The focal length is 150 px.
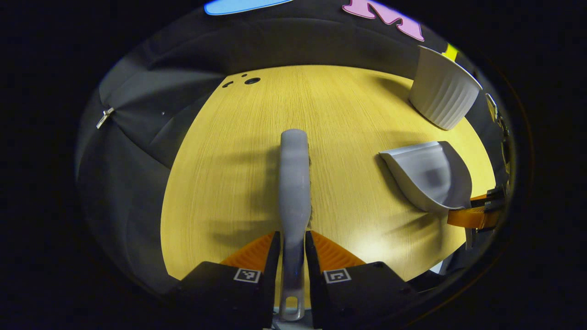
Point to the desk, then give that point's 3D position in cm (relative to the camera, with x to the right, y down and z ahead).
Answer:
(220, 183), at (-12.2, 3.1, 22.6)

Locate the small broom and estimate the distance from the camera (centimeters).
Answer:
(294, 183), 14.1 centimeters

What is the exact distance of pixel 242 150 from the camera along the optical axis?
9.98 inches

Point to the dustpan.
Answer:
(431, 176)

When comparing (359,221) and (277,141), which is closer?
(359,221)

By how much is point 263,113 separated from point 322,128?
13.6cm

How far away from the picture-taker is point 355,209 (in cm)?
18.5

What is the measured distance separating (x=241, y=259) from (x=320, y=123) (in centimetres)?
26.9

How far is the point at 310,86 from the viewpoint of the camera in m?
0.345

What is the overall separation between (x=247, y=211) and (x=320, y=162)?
0.462 feet

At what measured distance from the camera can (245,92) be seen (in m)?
0.367

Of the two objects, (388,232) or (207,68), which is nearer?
(388,232)

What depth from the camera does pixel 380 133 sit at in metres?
0.243

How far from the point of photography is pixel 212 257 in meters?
0.162

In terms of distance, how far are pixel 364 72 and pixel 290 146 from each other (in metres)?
0.525

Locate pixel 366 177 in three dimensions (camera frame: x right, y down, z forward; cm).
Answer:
(11.4, 1.7, 20.5)

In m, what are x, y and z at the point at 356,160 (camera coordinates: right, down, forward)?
(0.103, -0.014, 0.222)

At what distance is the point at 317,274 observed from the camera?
6.9 centimetres

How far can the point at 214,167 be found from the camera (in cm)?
24.2
